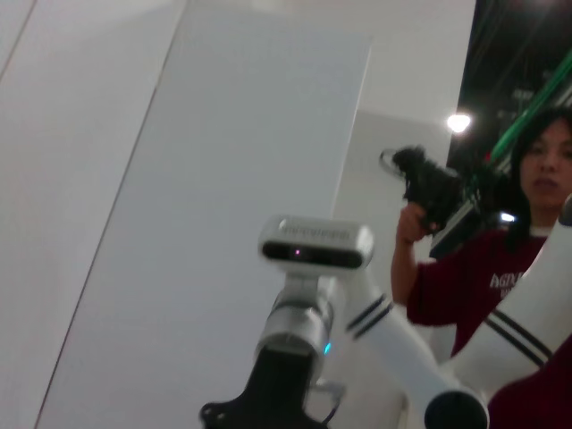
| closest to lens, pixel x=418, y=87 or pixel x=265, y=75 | Pixel x=265, y=75. |
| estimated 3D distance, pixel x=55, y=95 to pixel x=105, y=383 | 47.8 cm. |
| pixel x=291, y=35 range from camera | 115.6 cm. |
